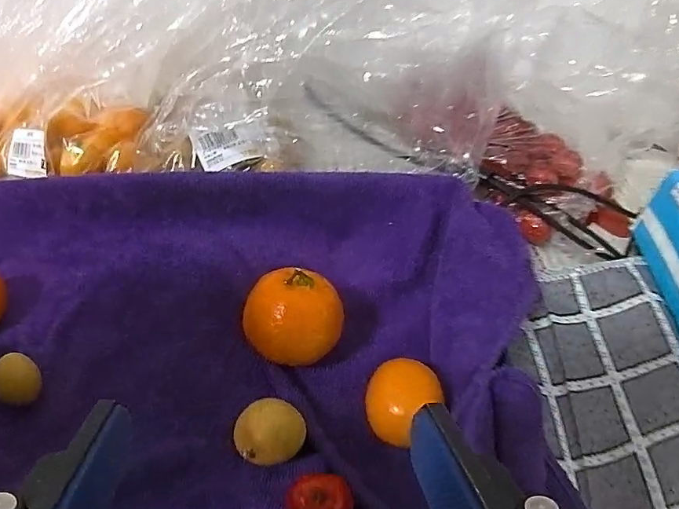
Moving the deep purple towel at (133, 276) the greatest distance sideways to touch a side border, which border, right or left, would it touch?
right
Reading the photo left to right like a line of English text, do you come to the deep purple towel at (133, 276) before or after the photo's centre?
before
